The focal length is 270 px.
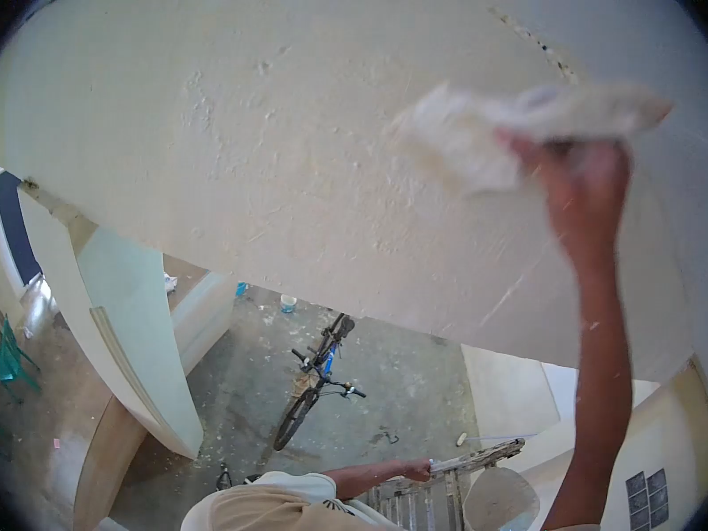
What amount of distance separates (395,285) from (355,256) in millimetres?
65

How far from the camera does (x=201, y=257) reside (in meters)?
0.308

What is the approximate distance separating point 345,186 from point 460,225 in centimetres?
12.9

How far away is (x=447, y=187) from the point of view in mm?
245

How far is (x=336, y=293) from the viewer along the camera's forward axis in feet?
1.110

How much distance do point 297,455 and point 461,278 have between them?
2.302 meters

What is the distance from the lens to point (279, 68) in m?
0.186

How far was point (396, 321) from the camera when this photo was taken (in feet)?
1.196

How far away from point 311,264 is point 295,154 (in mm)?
129

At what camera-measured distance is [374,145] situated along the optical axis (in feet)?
0.754

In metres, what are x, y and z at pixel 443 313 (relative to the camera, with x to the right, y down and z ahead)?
(0.123, 0.066, 0.357)

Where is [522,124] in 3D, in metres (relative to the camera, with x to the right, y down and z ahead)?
(0.097, -0.082, 0.120)

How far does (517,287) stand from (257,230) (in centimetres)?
33.9

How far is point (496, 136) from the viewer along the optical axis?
13.8cm

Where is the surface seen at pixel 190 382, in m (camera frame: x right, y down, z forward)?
(-1.521, 1.080, 2.026)

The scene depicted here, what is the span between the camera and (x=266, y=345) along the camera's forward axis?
2.637m

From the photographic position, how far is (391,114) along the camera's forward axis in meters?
0.211

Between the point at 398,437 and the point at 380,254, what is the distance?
2.838 metres
